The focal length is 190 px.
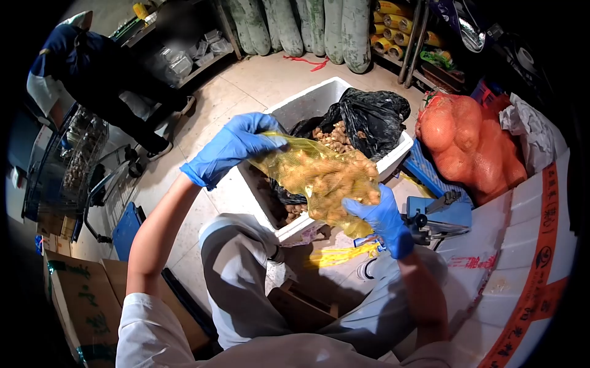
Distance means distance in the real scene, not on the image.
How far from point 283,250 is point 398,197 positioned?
2.010 feet

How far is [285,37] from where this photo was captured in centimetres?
111.2

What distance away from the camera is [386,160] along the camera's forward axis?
0.55 meters

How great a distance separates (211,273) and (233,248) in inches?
3.08

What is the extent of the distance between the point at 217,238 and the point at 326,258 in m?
0.53

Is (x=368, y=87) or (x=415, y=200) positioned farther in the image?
(x=368, y=87)

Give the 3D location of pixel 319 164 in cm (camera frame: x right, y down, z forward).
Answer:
(3.2, -3.0, 23.9)

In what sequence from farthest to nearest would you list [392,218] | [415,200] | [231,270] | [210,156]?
[415,200], [231,270], [392,218], [210,156]

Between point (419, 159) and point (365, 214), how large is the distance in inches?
25.70

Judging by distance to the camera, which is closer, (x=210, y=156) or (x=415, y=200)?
(x=210, y=156)

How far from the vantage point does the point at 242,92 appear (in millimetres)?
1202

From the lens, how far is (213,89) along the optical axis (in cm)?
125.8

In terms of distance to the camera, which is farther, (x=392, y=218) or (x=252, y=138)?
(x=392, y=218)

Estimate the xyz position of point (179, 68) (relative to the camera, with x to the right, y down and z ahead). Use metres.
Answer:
(-0.875, -0.921, 1.029)

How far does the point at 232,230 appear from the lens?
0.37 meters

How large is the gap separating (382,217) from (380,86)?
1.23 meters

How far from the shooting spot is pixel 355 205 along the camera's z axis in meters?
0.24

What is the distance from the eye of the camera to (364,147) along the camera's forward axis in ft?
2.37

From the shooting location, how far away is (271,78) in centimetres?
123.4

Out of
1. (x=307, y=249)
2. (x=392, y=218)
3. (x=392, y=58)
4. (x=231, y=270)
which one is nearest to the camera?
(x=392, y=218)

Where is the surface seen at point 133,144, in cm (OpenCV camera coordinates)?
(-145.3, -40.4, 121.8)

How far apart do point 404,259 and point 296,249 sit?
1.902 ft

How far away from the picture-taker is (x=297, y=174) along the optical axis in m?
0.26
